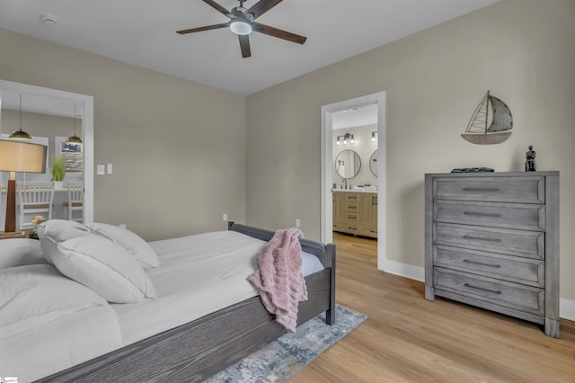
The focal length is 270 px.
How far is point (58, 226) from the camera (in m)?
1.401
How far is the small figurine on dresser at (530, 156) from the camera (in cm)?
211.1
